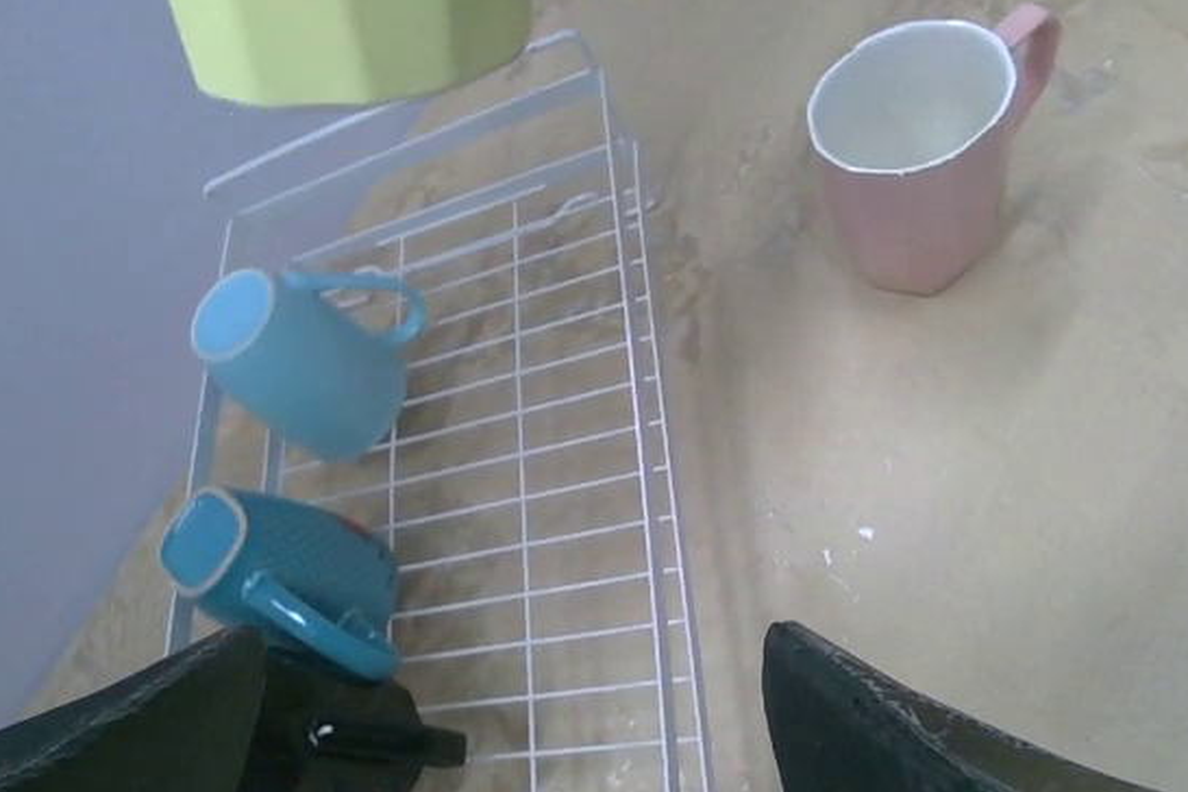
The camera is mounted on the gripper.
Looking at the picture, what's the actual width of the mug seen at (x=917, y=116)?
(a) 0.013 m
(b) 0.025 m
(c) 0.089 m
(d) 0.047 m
c
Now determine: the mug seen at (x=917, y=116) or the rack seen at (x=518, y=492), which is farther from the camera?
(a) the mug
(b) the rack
b
